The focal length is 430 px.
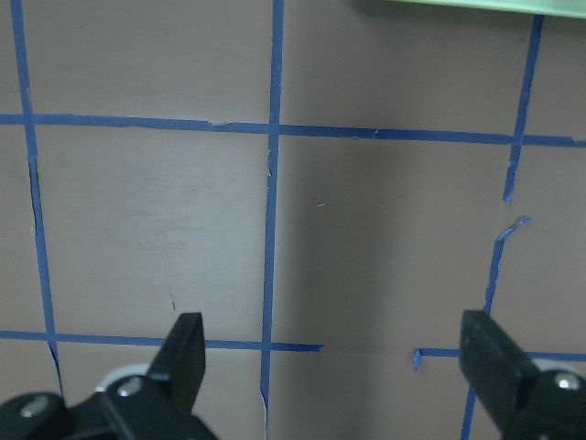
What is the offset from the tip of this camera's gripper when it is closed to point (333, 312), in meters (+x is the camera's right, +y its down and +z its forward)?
(0.025, 0.063, 0.309)

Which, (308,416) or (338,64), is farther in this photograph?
(308,416)

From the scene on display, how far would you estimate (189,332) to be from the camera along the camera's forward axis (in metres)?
0.128

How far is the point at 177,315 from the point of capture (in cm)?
46.7

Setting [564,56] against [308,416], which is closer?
[564,56]

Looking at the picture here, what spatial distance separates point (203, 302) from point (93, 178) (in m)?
0.170

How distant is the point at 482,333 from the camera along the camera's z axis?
0.127m

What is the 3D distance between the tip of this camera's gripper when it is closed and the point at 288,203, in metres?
0.284

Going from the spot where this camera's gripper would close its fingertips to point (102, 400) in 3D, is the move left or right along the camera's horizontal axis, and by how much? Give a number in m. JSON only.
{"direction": "left", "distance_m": 0.056}

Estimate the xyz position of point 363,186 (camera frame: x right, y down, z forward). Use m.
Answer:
(0.064, -0.032, 0.433)

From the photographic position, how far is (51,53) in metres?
0.400

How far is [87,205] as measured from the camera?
1.432ft

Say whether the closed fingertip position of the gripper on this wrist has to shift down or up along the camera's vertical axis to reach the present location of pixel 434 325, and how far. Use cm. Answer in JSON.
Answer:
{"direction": "down", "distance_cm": 7.9}

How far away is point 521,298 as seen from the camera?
0.464 m

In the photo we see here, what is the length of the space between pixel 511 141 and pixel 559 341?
23.5 centimetres

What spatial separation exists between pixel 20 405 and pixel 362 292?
39.4 centimetres

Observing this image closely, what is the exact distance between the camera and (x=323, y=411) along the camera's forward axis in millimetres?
499

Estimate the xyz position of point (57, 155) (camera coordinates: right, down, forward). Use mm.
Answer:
(-241, -63, 424)

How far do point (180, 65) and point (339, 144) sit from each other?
0.551ft

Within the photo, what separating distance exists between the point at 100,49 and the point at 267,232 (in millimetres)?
235

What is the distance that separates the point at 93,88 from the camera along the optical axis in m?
0.408

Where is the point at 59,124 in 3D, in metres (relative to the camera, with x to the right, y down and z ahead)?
(-0.235, -0.092, 0.416)

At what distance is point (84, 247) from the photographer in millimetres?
448

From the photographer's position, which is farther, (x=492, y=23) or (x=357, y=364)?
(x=357, y=364)

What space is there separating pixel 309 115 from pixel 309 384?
0.981ft
